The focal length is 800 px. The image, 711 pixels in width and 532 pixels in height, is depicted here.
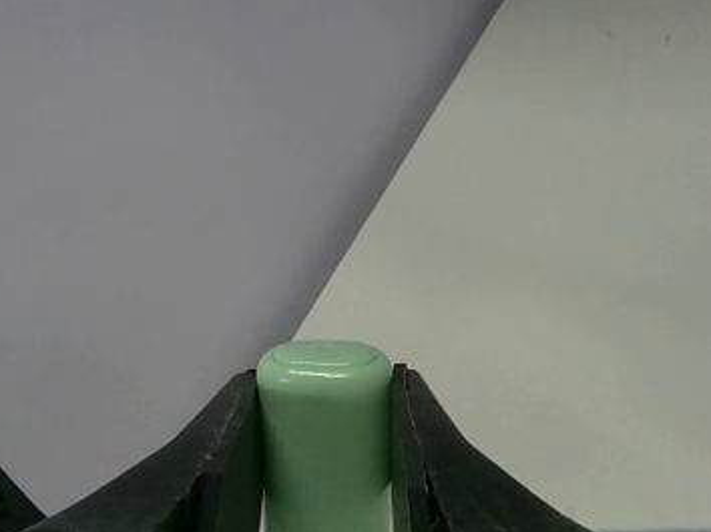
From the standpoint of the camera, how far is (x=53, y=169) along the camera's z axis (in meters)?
0.535

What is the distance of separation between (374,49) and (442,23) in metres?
0.074

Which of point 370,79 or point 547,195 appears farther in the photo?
point 370,79

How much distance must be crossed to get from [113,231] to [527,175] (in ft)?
0.973

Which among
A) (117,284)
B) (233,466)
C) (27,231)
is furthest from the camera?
(117,284)

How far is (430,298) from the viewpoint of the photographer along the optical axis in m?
0.559

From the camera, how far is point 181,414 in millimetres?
637

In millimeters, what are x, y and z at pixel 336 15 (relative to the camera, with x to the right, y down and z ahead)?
(-15, -196, 626)

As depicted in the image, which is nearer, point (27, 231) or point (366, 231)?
point (27, 231)

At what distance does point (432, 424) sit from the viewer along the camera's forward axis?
0.114 m

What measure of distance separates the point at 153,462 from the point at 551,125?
1.683ft

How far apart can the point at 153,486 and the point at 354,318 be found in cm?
51.1

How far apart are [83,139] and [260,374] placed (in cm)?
44.9

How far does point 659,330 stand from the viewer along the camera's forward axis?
434mm

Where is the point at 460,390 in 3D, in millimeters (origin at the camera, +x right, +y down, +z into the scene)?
(67, 79, 501)

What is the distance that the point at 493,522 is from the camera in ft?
0.262

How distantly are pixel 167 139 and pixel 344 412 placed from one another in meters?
0.474

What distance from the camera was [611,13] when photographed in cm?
59.0

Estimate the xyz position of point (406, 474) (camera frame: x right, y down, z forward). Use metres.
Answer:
(0.006, 0.026, 0.097)

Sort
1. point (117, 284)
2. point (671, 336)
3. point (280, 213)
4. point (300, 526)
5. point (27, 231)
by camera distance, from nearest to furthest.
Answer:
point (300, 526) → point (671, 336) → point (27, 231) → point (117, 284) → point (280, 213)

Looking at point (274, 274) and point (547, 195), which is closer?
point (547, 195)

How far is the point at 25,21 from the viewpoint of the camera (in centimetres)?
50.3

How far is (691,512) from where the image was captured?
14.68 inches
